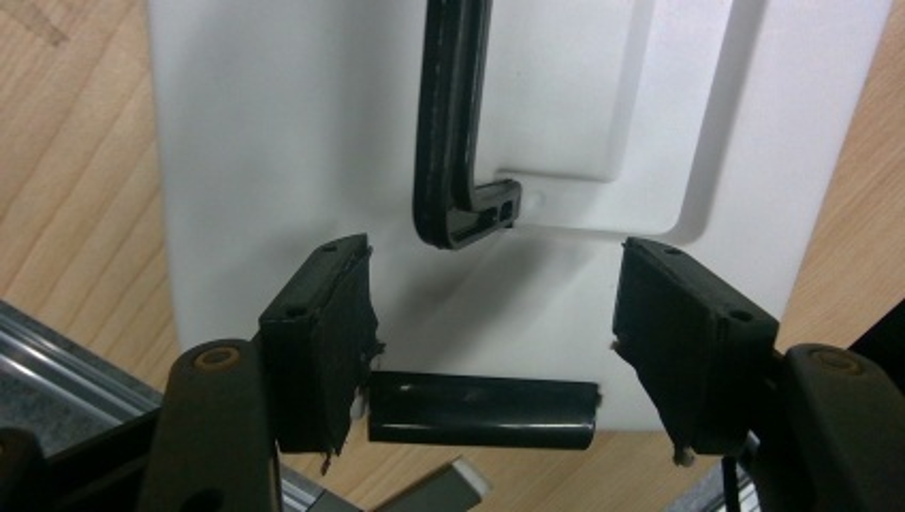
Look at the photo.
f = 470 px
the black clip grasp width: 20 millimetres
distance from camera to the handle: 77 millimetres
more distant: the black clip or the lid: the black clip
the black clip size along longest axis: 68 millimetres
